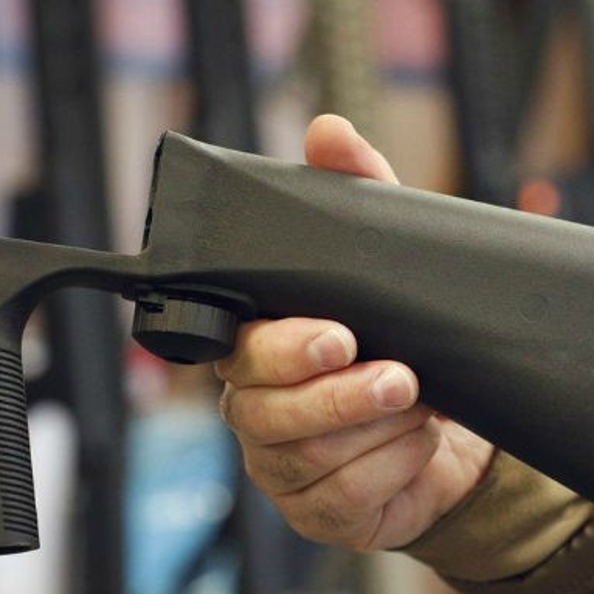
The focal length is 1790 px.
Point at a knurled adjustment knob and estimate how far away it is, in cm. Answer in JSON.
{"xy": [183, 329], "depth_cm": 70.1}
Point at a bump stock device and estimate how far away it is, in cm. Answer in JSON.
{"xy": [345, 258], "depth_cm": 71.1}
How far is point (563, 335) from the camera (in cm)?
72.1
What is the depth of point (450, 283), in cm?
71.6
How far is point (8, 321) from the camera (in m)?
0.69
